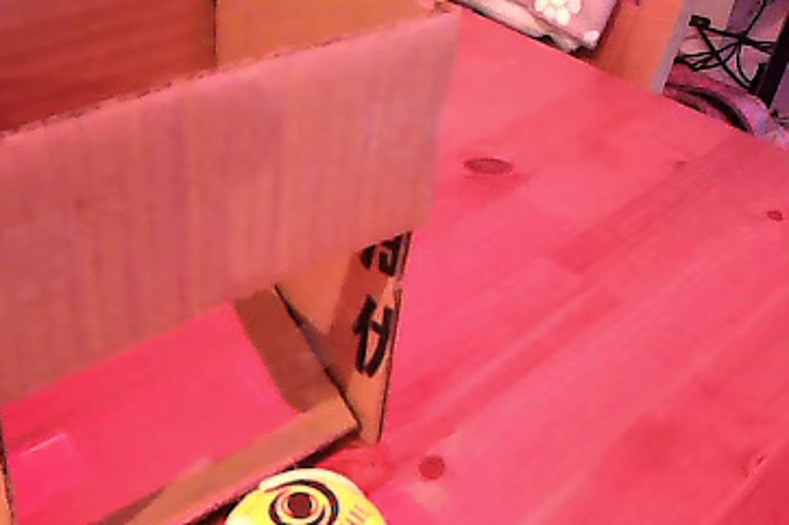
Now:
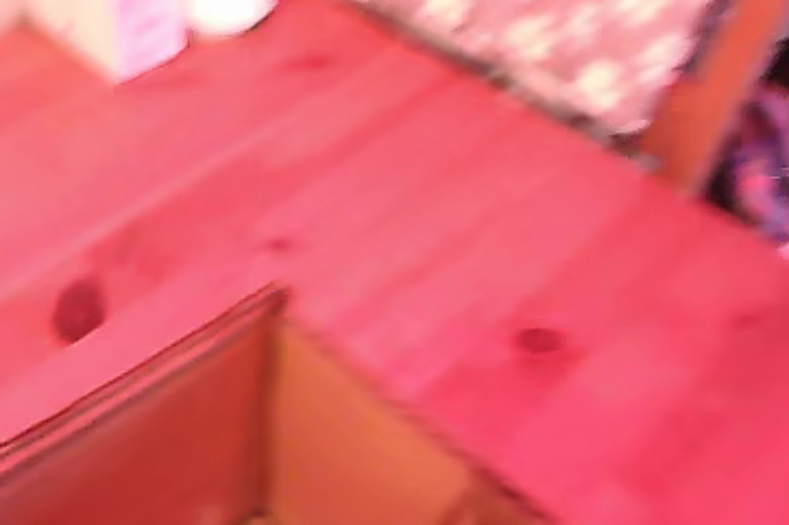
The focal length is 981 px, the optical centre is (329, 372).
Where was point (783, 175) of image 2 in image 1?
hidden
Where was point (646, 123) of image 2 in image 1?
[599, 33]
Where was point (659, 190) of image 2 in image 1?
[611, 80]
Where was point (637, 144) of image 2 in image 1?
[595, 59]
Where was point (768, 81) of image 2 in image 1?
[741, 93]
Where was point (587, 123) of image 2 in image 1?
[551, 39]
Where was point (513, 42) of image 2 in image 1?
out of view
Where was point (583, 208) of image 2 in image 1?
[538, 87]
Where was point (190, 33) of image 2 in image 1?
out of view
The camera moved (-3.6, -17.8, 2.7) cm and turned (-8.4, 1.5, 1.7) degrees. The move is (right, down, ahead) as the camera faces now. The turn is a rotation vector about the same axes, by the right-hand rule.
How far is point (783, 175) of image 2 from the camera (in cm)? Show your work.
Match in image 1: hidden, so can't triangulate
Depth by eye ≈ 99.5 cm
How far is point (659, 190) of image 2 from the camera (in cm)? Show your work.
Match in image 1: (611, 80)
Lens distortion: small
With the camera's turn undone = (611, 80) rotated by (8.4, -1.5, -1.7) degrees = (587, -91)
Shift in y = -91 - 190 = -281 px
Pixels from centre = -91 - 372 = -463 px
Depth = (focal length × move down - pixels from centre × move ahead) / shift = (981 × (-17.8) - (-463) × 2.7) / (-281) = (-17461.8 - (-1250.1)) / (-281) = -16211.7 / (-281) = 57.7 cm
